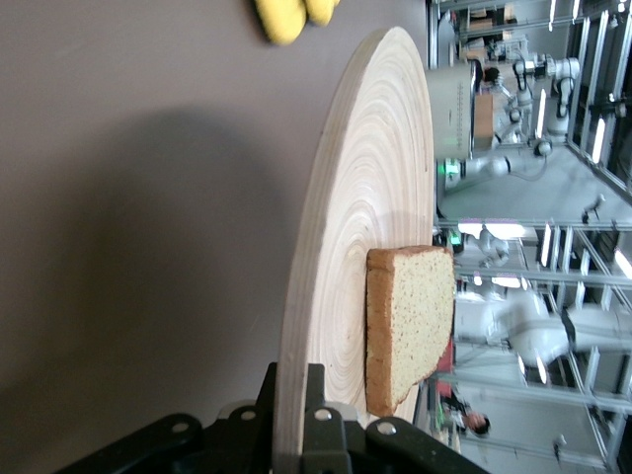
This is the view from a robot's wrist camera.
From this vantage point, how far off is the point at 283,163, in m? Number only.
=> 0.389
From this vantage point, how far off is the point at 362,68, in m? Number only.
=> 0.154
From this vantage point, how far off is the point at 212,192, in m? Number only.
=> 0.282
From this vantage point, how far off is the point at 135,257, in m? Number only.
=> 0.218
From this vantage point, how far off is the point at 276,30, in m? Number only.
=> 0.329
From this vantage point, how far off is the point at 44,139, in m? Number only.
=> 0.169
